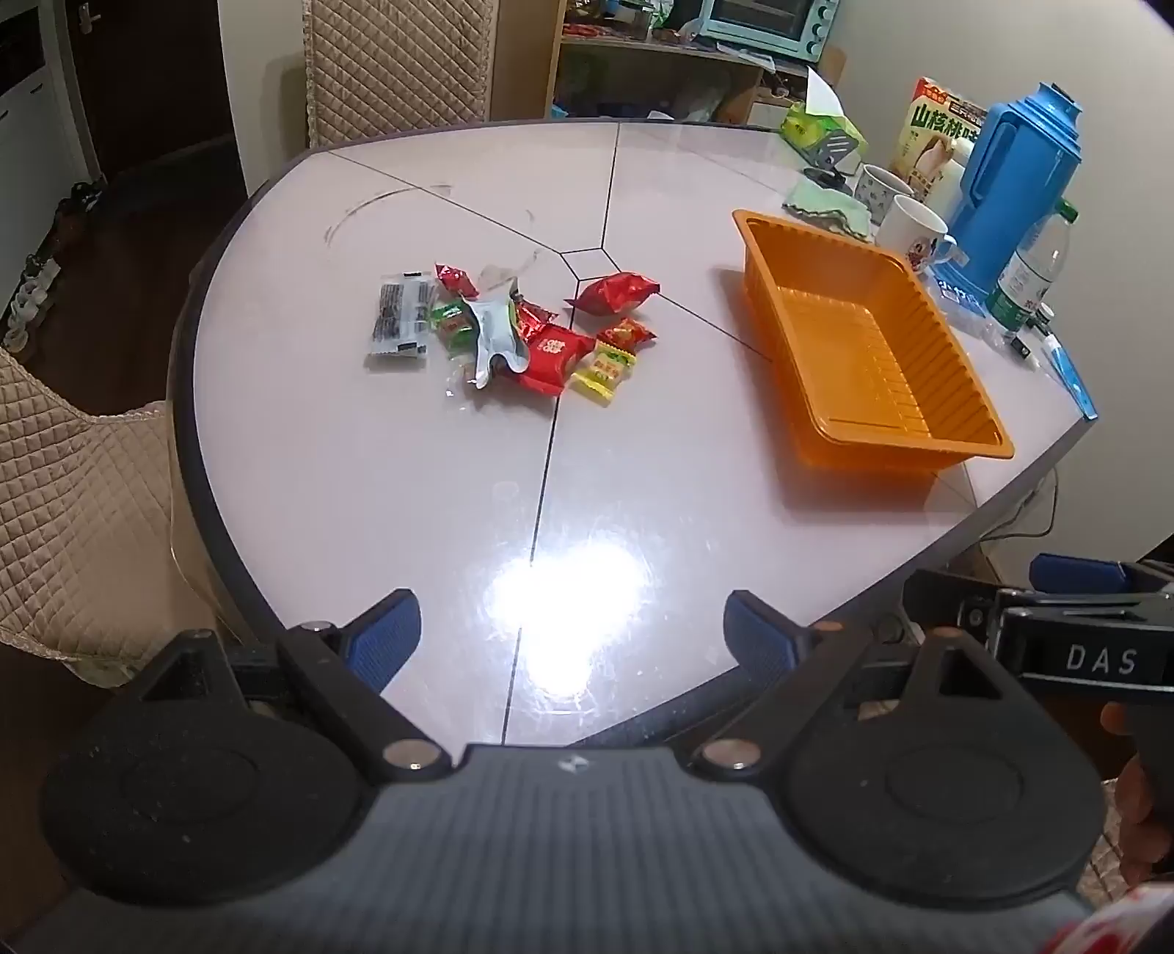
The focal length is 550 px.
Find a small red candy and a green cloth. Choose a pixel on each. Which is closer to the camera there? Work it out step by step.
Small red candy: pixel (617, 293), depth ~ 42.6 cm
Green cloth: pixel (833, 210), depth ~ 60.2 cm
Depths: 42.6 < 60.2
Closer: small red candy
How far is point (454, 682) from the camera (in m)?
0.28
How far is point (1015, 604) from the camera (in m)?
0.12
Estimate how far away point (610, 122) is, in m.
0.72
